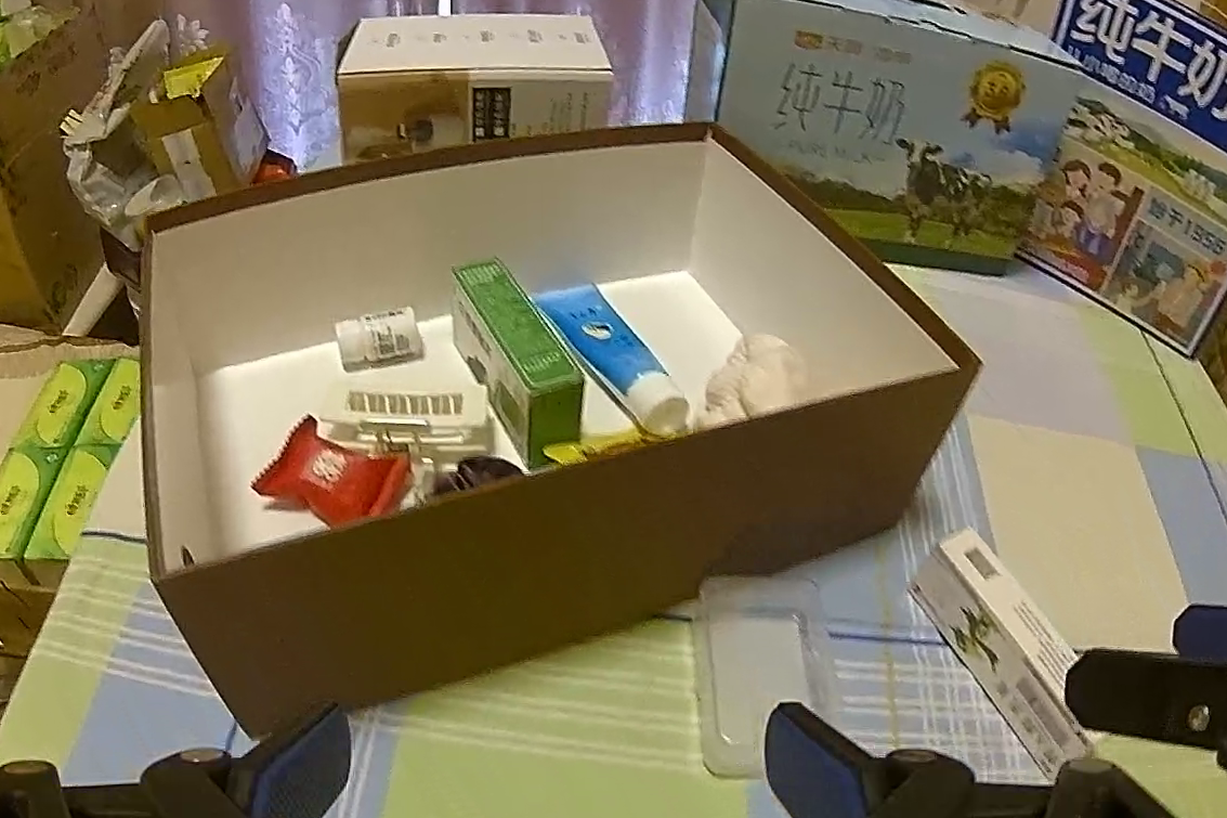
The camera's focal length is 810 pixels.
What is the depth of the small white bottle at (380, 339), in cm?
46.8
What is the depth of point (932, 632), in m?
0.37
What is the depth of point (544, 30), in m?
0.51
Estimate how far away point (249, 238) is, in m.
0.40
